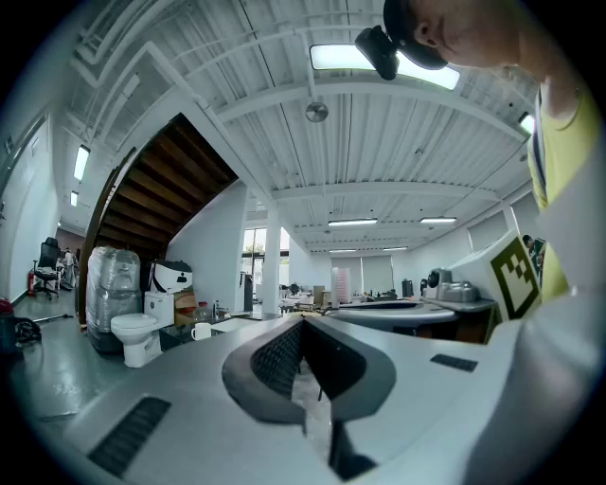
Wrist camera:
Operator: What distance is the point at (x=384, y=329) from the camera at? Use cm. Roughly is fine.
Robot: 9 centimetres
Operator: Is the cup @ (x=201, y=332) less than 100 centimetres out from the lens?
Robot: yes
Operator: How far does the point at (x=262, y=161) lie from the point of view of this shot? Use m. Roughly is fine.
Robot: 2.04 metres
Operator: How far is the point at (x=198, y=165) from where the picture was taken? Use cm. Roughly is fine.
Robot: 165 centimetres
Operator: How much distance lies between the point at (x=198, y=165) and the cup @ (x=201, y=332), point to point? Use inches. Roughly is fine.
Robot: 85 inches
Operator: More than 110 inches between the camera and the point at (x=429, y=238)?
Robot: yes
